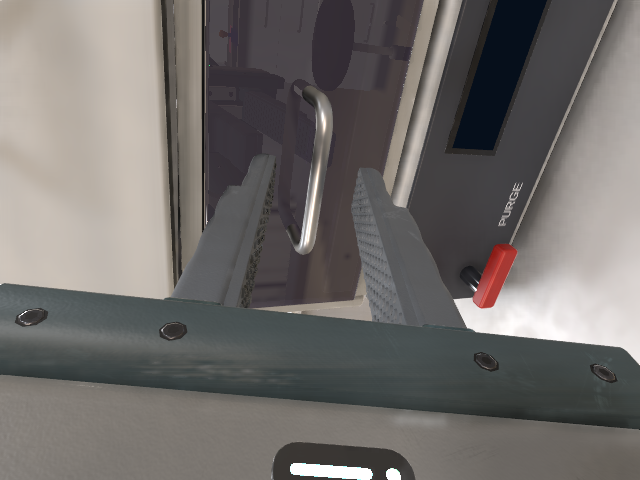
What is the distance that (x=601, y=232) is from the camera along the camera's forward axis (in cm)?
26.6

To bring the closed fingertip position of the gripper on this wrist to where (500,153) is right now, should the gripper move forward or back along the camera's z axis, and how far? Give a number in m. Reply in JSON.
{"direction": "forward", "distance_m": 0.062}

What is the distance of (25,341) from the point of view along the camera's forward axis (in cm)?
6.5

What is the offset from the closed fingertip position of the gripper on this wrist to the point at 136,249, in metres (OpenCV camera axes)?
(-0.097, 0.035, 0.011)

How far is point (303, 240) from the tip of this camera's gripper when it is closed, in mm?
31

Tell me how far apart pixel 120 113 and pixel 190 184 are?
5.1cm

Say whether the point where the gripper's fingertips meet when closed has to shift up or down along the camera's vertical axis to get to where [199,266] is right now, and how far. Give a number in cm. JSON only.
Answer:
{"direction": "down", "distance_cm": 3.6}

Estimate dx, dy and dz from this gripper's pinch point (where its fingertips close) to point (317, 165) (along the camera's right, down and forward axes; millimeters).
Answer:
(1, -6, -15)

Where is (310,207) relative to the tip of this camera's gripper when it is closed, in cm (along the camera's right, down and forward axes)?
(-0.2, 1.3, -0.4)

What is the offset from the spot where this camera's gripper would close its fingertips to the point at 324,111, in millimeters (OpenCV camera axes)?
(5, -29, -24)

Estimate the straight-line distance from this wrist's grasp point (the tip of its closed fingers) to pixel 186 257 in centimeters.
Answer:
9.5

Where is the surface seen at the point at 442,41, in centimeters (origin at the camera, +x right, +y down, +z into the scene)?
(6.8, -11.0, 22.1)

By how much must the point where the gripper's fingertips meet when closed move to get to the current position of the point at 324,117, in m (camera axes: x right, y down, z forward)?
(0.005, -0.026, -0.024)

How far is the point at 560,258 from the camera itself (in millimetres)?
295

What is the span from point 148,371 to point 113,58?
157 mm

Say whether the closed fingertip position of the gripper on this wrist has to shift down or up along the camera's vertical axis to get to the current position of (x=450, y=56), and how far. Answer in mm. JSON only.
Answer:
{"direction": "up", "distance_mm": 74}

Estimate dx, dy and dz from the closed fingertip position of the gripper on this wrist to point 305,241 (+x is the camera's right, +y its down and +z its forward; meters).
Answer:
(-0.005, 0.030, 0.006)

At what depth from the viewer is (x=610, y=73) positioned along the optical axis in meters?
0.258

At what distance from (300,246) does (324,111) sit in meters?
0.072

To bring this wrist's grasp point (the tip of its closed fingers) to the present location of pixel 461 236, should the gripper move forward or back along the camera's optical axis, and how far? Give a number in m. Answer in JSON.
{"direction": "forward", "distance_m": 0.091}
